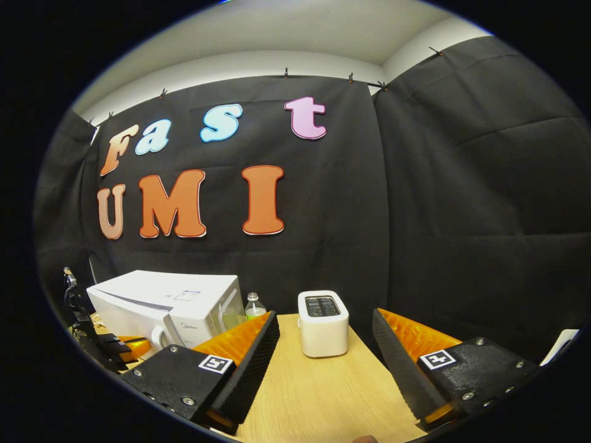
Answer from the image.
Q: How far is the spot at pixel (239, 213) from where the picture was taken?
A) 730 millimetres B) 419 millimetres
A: A
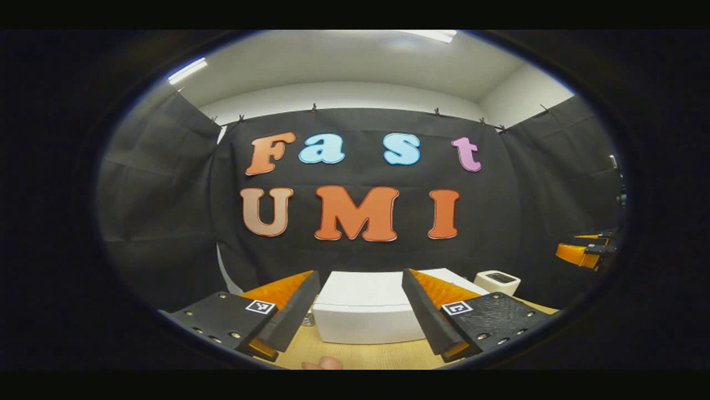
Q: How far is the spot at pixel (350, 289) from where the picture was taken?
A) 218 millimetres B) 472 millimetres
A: B
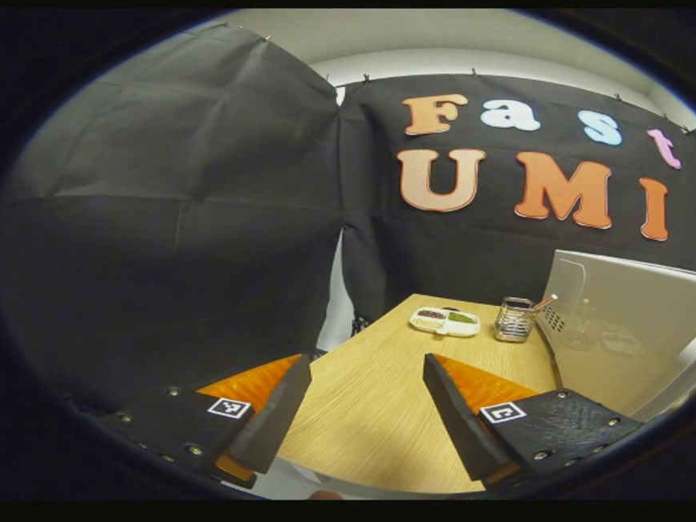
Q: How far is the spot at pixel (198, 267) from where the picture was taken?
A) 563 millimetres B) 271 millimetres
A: A
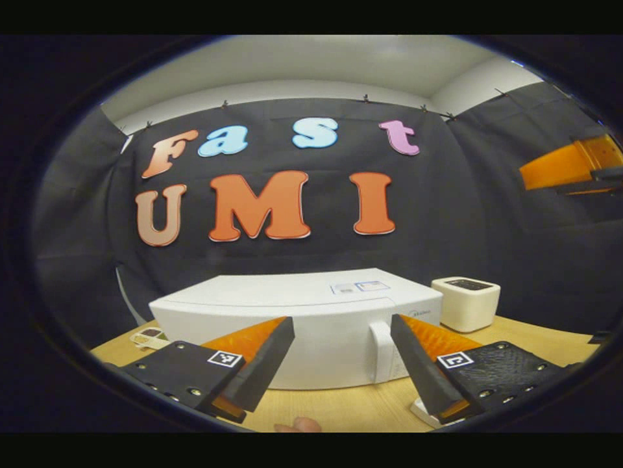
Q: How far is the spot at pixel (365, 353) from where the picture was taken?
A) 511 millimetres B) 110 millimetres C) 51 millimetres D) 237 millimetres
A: D
